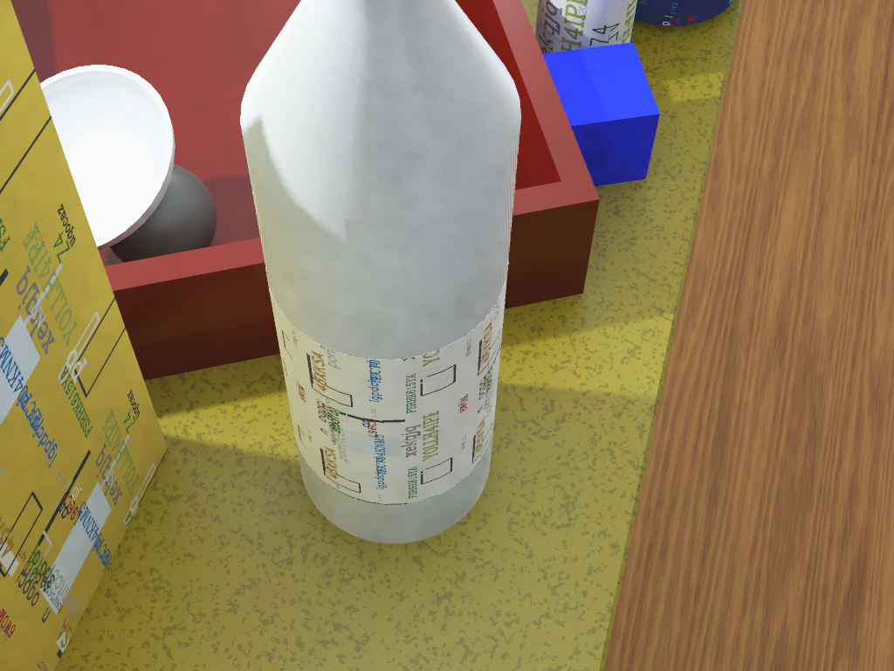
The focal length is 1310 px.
| the block seen at (x=608, y=109) camera depth (centimeters) | 65.7 |
| camera distance difference the spot at pixel (x=791, y=476) vs the spot at pixel (x=105, y=229) (centimeters) | 77.3 |
| estimated depth of the spot at pixel (x=758, y=603) (centimeters) | 130.5 |
| the spot at pixel (x=166, y=116) vs the spot at pixel (x=847, y=533) farther | spot at pixel (x=847, y=533) |
| the block seen at (x=608, y=109) ↔ the spot at pixel (x=238, y=76) distance (centimeters) | 21.2 |
| camera depth of the spot at pixel (x=142, y=303) (centimeters) | 57.7 |
| lens-to-spot at pixel (x=238, y=76) distance (centimeters) | 73.1 |
| Distance (the spot at pixel (x=166, y=116), the spot at pixel (x=791, y=476)) (centimeters) | 96.2 |
